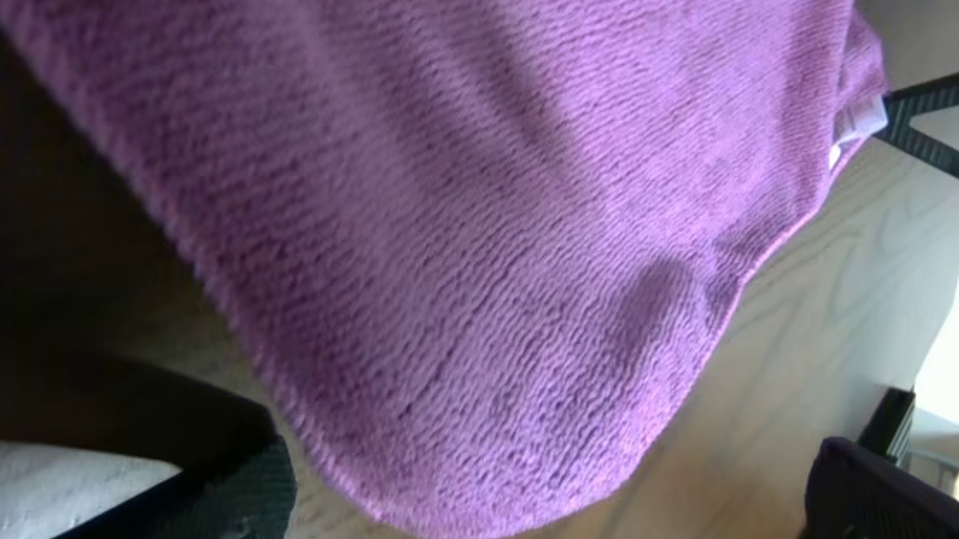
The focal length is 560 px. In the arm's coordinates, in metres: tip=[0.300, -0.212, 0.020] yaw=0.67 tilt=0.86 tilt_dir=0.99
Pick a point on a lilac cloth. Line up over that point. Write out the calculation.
Lilac cloth: pixel (467, 156)
Going straight down, the gripper lands at: (488, 440)
Error right in the image: about 0.011 m, after correcting for the viewing angle (in raw pixels, the point is left of the landing spot)
Error up in the image: about 0.051 m
Image right, in the arm's axes = (cos(yaw), sin(yaw)) = (cos(0.67), sin(0.67)) = (0.784, 0.621)
Image up, in the arm's axes = (-sin(yaw), cos(yaw)) = (-0.621, 0.784)
Move = error right * image right + error up * image up = 0.011 * (0.784, 0.621) + 0.051 * (-0.621, 0.784) = (-0.023, 0.047) m
New position = tip + move = (0.300, -0.212) + (-0.023, 0.047) = (0.277, -0.165) m
Length of the move = sqrt((-0.023)^2 + 0.047^2) = 0.052 m
Lined up before moving (within 0.02 m)? 0.052 >= 0.02, so no
